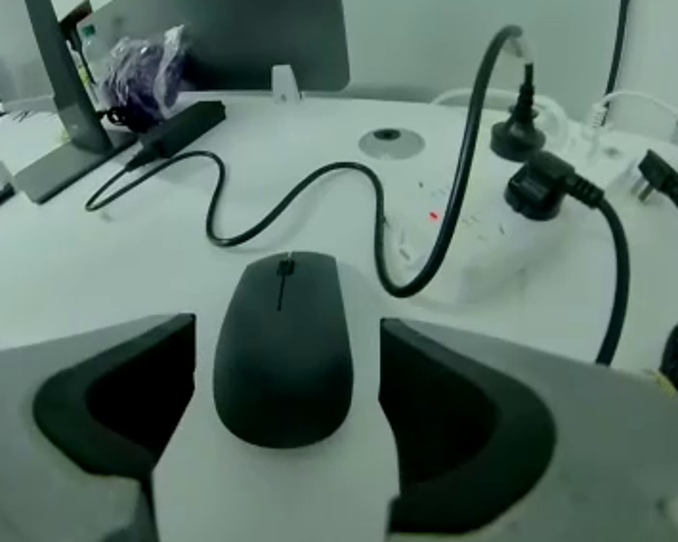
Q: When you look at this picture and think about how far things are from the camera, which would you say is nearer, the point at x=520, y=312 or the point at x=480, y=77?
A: The point at x=480, y=77
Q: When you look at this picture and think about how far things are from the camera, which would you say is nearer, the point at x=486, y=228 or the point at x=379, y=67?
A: The point at x=486, y=228
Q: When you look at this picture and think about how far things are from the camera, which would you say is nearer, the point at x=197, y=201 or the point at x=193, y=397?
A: The point at x=193, y=397
